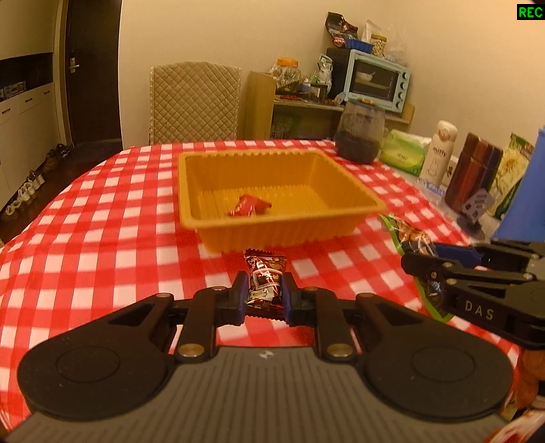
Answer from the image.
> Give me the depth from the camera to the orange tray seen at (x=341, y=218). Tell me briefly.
Roughly 33.0 centimetres from the viewpoint.
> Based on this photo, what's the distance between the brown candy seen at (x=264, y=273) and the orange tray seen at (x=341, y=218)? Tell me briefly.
~20.4 centimetres
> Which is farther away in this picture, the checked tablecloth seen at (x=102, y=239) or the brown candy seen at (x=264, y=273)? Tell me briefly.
I think the checked tablecloth.
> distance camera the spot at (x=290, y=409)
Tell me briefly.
Looks like 4.0 centimetres.
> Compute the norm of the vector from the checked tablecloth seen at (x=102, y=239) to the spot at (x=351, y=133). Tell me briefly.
Just about 60.0 centimetres.
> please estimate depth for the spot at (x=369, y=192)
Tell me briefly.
Around 36.8 centimetres.
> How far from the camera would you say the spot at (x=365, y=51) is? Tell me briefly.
It's roughly 106.0 centimetres from the lens.
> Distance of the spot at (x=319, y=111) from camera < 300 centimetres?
yes
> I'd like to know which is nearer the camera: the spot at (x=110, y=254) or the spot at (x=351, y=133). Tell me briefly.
The spot at (x=110, y=254) sits closer.
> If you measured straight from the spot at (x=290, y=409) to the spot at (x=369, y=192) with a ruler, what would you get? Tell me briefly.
Around 37.0 centimetres.
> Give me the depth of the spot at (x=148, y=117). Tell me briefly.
Depth: 124.4 centimetres.
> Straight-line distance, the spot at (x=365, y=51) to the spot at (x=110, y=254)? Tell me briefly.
Estimated: 140.1 centimetres.
